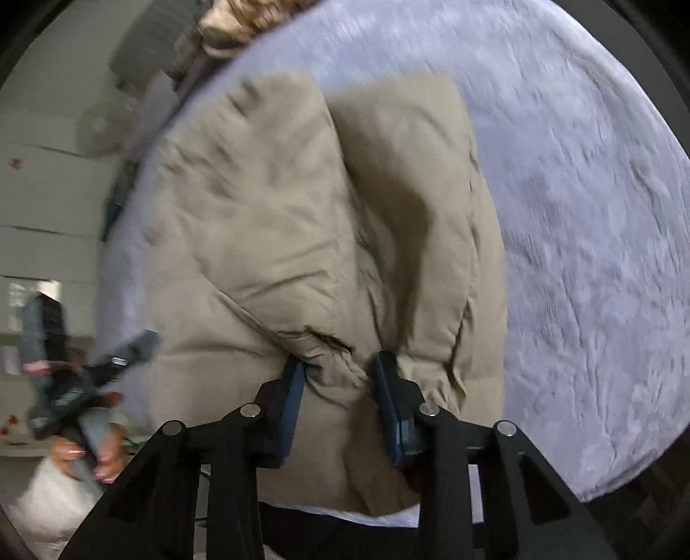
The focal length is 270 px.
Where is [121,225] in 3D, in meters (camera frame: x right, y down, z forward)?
(-0.701, -0.218, 0.628)

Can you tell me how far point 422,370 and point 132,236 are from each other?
730mm

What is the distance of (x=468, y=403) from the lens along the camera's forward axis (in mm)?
102

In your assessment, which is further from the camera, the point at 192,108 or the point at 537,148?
the point at 192,108

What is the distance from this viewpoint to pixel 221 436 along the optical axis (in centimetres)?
6.2

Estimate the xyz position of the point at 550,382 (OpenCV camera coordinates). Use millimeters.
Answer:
(129, 54, 117)

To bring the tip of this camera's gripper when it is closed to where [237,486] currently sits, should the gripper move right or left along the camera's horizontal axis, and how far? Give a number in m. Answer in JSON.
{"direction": "left", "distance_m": 0.024}

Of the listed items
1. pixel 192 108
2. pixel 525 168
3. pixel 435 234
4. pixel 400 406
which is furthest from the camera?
pixel 192 108

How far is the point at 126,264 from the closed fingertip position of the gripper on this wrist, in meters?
0.694

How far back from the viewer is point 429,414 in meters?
0.071

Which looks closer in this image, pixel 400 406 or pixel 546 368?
pixel 400 406

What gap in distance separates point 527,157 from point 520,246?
2.58 inches

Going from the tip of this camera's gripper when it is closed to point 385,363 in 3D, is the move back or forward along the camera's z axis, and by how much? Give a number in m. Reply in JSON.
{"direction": "back", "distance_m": 0.025}

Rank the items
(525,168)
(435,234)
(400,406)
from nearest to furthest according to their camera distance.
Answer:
(400,406) → (435,234) → (525,168)

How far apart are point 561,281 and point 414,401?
124mm

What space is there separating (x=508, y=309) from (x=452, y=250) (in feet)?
0.234

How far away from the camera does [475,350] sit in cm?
10.5

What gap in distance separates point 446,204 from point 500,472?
101 mm

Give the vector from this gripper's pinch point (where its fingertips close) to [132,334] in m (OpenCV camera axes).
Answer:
(-0.470, 0.059, 0.337)

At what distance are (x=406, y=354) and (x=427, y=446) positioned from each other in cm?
4.8

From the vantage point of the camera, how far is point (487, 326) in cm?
10.6

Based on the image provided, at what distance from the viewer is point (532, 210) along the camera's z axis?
5.09 inches

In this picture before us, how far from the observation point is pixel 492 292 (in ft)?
0.355

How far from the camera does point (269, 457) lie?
6.2cm

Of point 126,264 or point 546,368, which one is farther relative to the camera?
point 126,264

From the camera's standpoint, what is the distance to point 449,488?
4.3 centimetres

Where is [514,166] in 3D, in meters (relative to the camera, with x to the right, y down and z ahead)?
(0.119, -0.085, 0.135)
